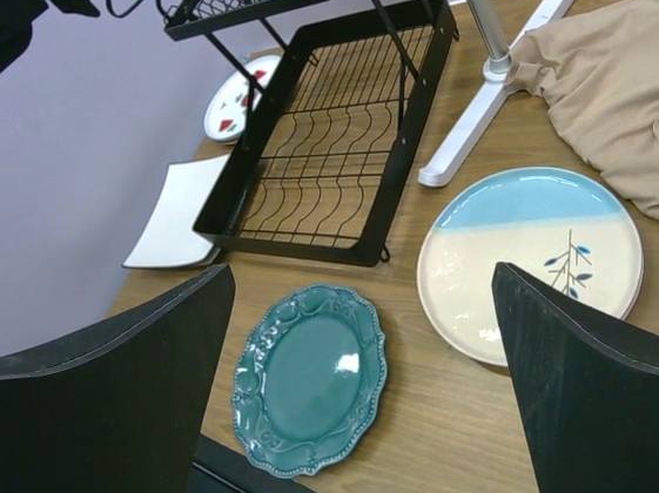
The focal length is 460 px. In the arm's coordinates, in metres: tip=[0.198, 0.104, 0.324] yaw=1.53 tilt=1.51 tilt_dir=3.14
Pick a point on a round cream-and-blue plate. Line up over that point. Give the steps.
Round cream-and-blue plate: at (552, 222)
Going straight down, the gripper lands at: (555, 432)
Offset right in the picture ≈ 0.038 m
Offset up in the picture ≈ 0.185 m
Picture right, in the arm's axes = (cos(yaw), sin(yaw)) = (cos(1.53), sin(1.53)) = (0.041, 0.999)
Picture up, in the arm's axes = (-sin(yaw), cos(yaw)) = (-0.999, 0.041)
Move = offset right * picture right + offset up * picture up = 0.038 * (0.041, 0.999) + 0.185 * (-0.999, 0.041) = (-0.183, 0.046) m
New position = tip + move = (0.198, 0.104) + (-0.183, 0.046) = (0.015, 0.150) m
Length of the move = sqrt((-0.183)^2 + 0.046^2) = 0.189 m
Already lined up (within 0.02 m)? 0.189 >= 0.02, so no
